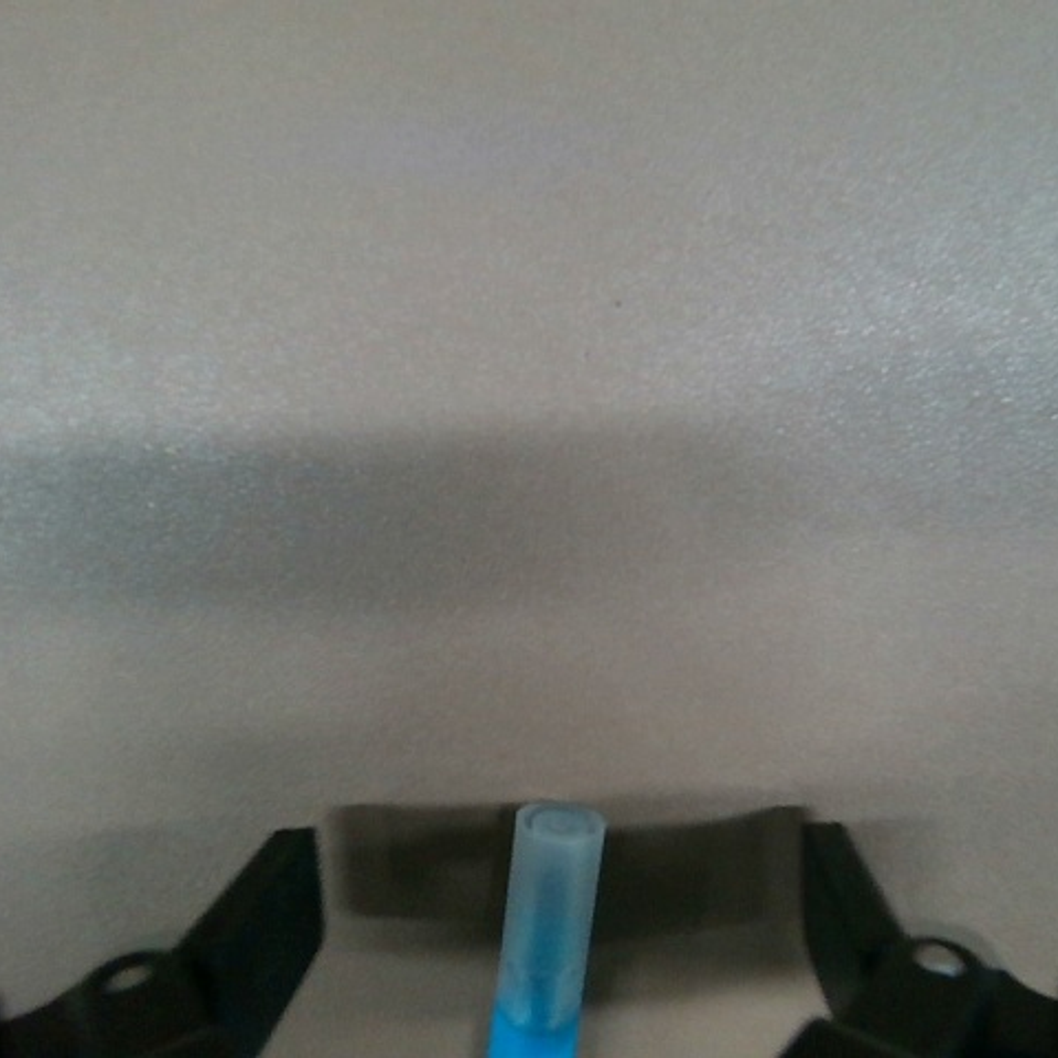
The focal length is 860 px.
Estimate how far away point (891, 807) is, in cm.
14.8
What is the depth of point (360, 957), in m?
0.15
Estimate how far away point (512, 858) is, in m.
0.15
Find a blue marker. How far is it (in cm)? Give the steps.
Location: (541, 926)
Edges: (503, 927), (591, 938)
Span in pixels = √((591 - 503)² + (938 - 927)²) = 89 px
Actual span ≈ 1.5 cm
Distance = focal length × actual span / span in pixels = 860 × 1.5 / 89 = 14.5 cm
